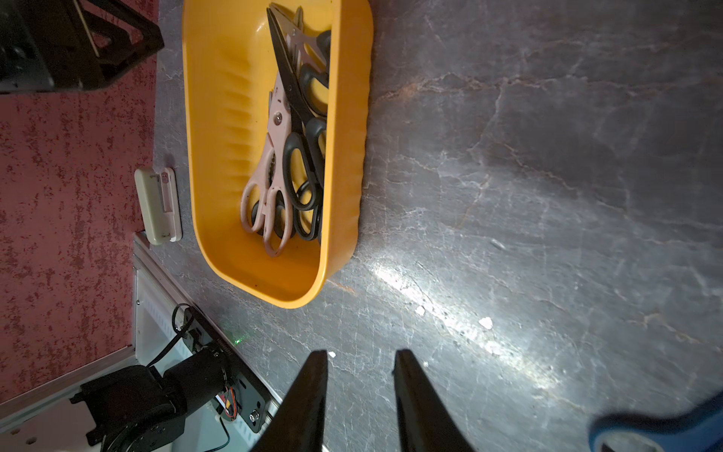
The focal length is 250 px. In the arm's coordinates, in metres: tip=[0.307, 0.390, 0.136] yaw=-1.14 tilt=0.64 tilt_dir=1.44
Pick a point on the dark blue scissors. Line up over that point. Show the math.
Dark blue scissors: at (307, 124)
Spot straight below the gripper: (441, 274)
Offset right in the picture ≈ -0.111 m
Offset up in the picture ≈ 0.109 m
Picture right, in the arm's axes = (cos(yaw), sin(yaw)) = (cos(-1.14), sin(-1.14)) = (0.418, -0.909)
Picture up, in the arm's axes = (-sin(yaw), cos(yaw)) = (0.909, 0.418)
Move = offset right * picture right + offset up * picture up = -0.111 * (0.418, -0.909) + 0.109 * (0.909, 0.418) = (0.053, 0.146) m
Target = tip + move = (0.307, 0.390) + (0.053, 0.146) = (0.360, 0.536) m
Length of the move = sqrt(0.053^2 + 0.146^2) = 0.155 m
Already lined up (within 0.02 m)? 0.155 >= 0.02, so no
